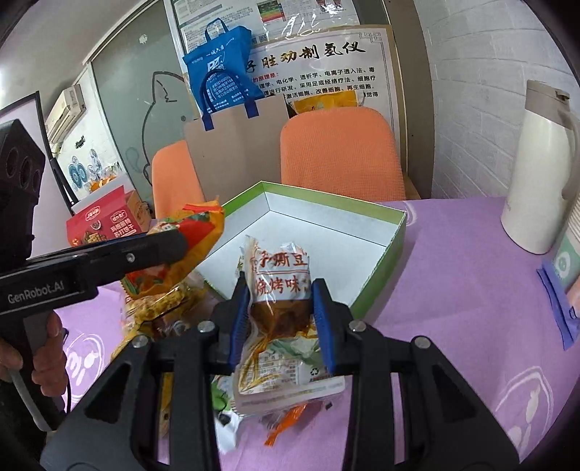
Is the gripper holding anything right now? Yes, a clear plastic snack packet.
Which is farther out, the red biscuit box @ [105, 221] or pixel [114, 269]? red biscuit box @ [105, 221]
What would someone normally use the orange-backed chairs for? They are for sitting on.
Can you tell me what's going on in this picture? A black gripper holds a snack packet above a table with a purple cloth, where there are more packets and an open white box with green edges, while someone's hand holds a second black device on the left.
